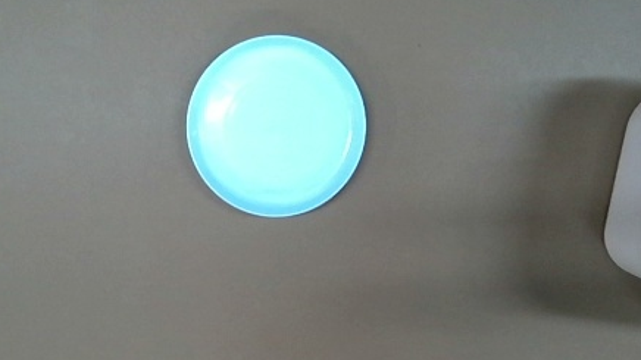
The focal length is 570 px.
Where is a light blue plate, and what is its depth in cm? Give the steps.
Location: (277, 121)
Opposite edges: (213, 189), (341, 61)
Span in pixels = √((341 − 213)² + (189 − 61)²) = 181 px
Actual span ≈ 18.7 cm
Distance from the camera = focal length × actual span ÷ span in pixels = 570 × 18.7 ÷ 181 = 58.9 cm
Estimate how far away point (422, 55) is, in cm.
59.3
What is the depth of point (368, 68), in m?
0.596
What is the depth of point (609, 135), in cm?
60.1
